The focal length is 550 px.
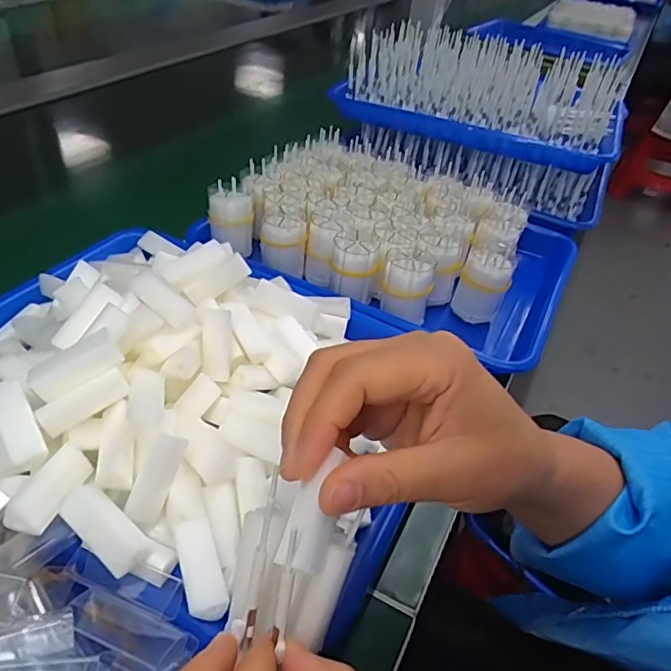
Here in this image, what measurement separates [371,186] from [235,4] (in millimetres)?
2116

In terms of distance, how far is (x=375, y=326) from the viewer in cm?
44.1

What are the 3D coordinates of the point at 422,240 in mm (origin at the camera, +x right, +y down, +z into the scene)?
(74, -80, 471)

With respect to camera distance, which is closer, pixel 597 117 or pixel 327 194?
pixel 327 194

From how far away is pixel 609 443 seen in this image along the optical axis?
290 mm

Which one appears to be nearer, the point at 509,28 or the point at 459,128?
the point at 459,128

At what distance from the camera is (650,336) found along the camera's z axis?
1903 millimetres

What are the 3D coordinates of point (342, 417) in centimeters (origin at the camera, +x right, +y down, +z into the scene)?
(0.2, 3.0, 20.1)

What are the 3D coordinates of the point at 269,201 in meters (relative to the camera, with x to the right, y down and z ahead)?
(-0.060, -0.121, 0.504)

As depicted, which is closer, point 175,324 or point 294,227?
point 175,324

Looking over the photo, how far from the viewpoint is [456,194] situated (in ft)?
1.793

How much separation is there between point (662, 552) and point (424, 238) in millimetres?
290

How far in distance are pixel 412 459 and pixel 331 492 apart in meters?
0.034

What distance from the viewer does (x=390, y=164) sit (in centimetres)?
59.1

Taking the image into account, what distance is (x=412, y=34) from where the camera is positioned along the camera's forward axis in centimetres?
73.5

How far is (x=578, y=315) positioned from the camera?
1.846 meters

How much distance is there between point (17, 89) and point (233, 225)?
77.3 cm

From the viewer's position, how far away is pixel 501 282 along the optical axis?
453mm

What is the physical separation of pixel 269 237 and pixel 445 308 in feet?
0.561

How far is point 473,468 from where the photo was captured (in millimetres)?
209

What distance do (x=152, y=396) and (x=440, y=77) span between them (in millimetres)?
538

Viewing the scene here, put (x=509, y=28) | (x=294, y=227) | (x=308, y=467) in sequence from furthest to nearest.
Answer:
(x=509, y=28) > (x=294, y=227) > (x=308, y=467)

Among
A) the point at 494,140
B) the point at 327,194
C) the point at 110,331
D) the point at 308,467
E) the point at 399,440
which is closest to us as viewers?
the point at 308,467
